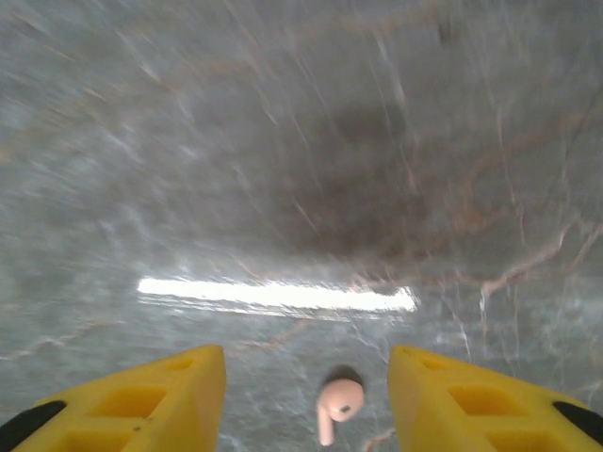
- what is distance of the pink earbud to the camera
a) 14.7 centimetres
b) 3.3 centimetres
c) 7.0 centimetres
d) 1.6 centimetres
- a)
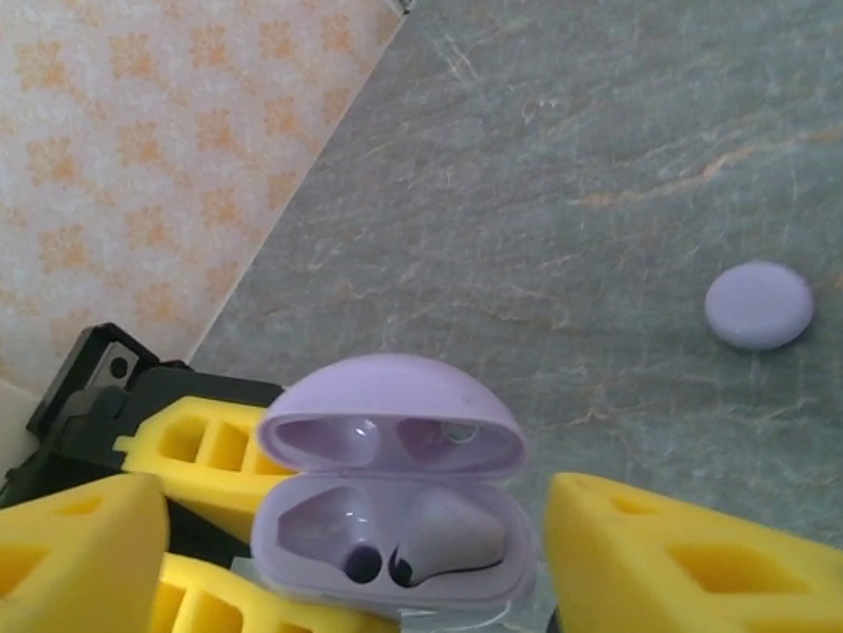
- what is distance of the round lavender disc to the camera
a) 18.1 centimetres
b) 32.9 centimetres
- b)
